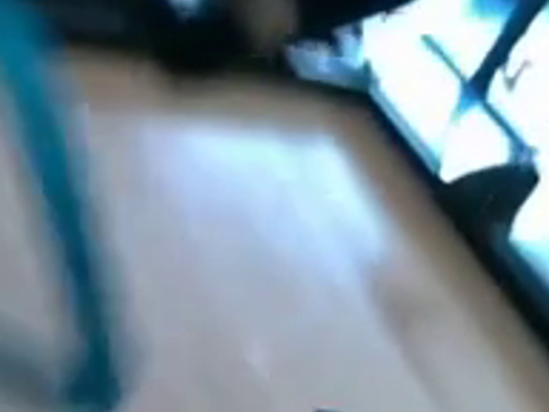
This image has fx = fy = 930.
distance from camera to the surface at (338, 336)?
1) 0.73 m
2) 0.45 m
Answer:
2) 0.45 m
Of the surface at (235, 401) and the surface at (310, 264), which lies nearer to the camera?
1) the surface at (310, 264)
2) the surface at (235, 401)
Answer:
2) the surface at (235, 401)
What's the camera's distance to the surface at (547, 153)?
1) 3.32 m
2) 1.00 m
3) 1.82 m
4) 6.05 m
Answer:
1) 3.32 m
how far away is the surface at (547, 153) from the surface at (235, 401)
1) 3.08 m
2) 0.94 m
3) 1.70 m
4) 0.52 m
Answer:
1) 3.08 m
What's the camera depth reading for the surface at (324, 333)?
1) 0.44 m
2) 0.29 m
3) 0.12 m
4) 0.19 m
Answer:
1) 0.44 m
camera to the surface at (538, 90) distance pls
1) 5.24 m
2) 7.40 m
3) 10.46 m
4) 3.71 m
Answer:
4) 3.71 m
